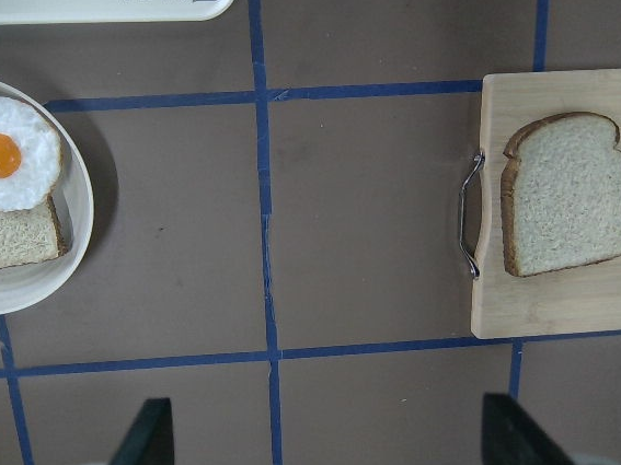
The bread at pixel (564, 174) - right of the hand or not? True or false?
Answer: True.
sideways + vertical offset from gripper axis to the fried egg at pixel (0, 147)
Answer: Left by 23.3cm, then up by 9.0cm.
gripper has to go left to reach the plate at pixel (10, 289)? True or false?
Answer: True.
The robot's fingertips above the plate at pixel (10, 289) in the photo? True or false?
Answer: False.
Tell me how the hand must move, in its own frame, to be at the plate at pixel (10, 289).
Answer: Left by 25.0cm, then down by 3.0cm, then forward by 27.5cm.
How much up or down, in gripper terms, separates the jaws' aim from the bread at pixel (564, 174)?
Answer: Up by 6.9cm.
